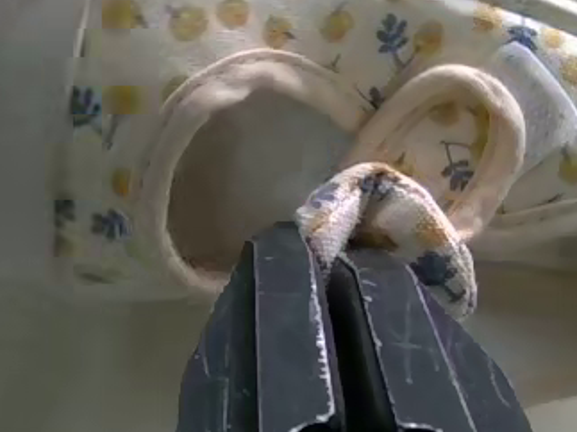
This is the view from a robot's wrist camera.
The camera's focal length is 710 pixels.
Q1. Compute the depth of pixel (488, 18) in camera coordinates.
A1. Somewhere near 11.2 cm.

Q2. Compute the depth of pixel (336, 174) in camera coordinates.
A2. Somewhere near 10.2 cm.

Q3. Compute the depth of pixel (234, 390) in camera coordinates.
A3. Somewhere near 6.5 cm.

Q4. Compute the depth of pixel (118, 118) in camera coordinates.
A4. Somewhere near 9.8 cm.

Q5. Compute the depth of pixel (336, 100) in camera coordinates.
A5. Somewhere near 10.3 cm.

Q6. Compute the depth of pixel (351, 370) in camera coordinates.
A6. Somewhere near 7.0 cm.

